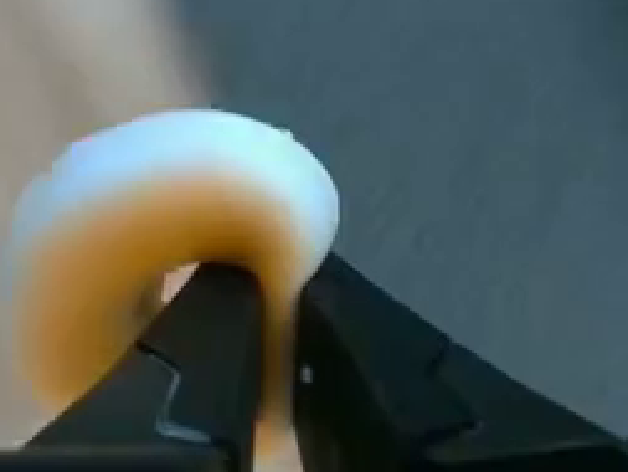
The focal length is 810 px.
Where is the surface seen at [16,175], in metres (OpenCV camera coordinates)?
(-0.066, -0.013, 0.171)

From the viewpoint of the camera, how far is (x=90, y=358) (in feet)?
0.333

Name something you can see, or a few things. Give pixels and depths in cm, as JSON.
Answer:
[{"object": "cream-and-orange donut", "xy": [162, 239], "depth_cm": 9.6}]

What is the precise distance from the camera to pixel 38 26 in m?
0.164

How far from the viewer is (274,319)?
0.095m

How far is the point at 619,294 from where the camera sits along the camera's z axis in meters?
0.180

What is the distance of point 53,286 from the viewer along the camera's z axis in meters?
0.098

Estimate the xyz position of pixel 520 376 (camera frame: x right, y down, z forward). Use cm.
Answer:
(4.3, 2.9, 18.4)

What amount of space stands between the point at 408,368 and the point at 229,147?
0.120 ft

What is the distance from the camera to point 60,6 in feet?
0.533

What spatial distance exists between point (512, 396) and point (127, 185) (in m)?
0.049

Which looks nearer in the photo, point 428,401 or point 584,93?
point 428,401

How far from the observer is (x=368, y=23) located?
0.537 feet

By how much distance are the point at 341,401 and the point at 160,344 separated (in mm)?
20

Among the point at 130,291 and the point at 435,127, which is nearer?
the point at 130,291

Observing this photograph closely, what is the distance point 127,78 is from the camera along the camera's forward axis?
0.546 ft

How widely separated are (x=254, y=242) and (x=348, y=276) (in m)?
0.012
